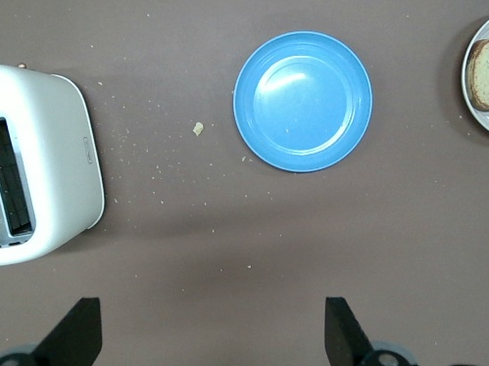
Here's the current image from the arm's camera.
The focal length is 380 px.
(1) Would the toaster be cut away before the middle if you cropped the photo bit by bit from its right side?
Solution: no
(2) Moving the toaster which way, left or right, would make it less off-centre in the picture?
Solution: right
